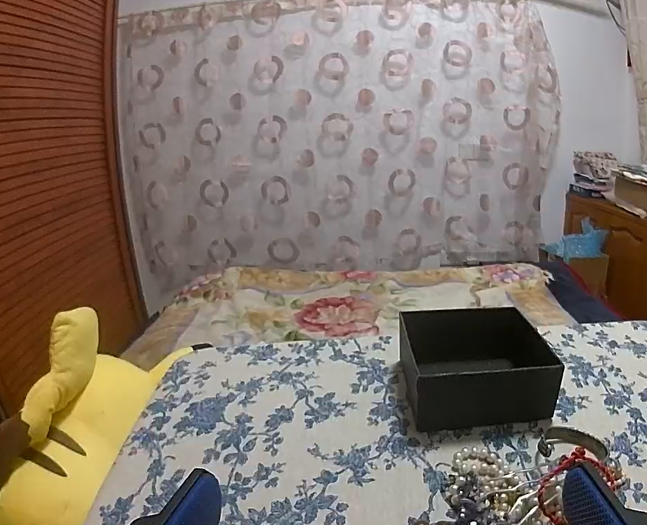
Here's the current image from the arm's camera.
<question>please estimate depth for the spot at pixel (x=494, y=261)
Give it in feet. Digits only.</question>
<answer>7.4</answer>
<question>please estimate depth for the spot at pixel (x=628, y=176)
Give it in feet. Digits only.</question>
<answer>5.1</answer>
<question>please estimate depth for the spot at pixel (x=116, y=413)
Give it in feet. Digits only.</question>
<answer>1.9</answer>
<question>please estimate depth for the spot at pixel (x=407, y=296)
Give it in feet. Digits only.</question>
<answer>4.5</answer>
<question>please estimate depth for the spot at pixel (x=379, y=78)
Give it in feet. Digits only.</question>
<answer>6.7</answer>
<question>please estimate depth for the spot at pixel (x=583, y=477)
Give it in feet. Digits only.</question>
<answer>0.3</answer>
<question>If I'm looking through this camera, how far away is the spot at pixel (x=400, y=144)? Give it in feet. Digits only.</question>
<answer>7.0</answer>
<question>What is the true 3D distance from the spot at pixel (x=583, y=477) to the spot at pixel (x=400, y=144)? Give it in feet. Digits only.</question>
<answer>7.1</answer>
